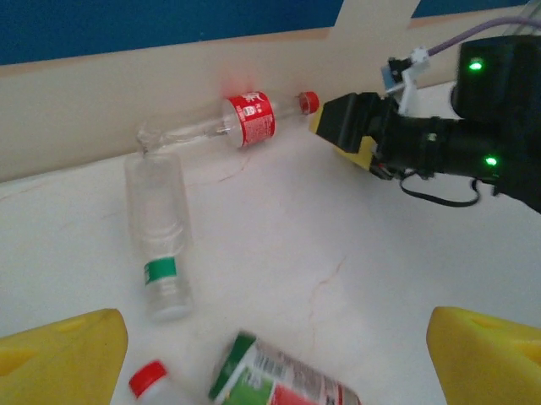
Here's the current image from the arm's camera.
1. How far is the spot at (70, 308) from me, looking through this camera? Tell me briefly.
Roughly 12.3 inches from the viewpoint.
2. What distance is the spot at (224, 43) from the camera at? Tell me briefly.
Depth: 13.9 inches.
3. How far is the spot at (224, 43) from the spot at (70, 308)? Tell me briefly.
Roughly 12.1 inches in a straight line.
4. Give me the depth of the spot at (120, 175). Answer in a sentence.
It's roughly 15.3 inches from the lens.
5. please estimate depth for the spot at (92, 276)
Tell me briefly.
Roughly 13.0 inches.
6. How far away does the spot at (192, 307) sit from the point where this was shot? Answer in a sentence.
I'd say 13.2 inches.
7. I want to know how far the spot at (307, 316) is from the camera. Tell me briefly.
About 13.9 inches.
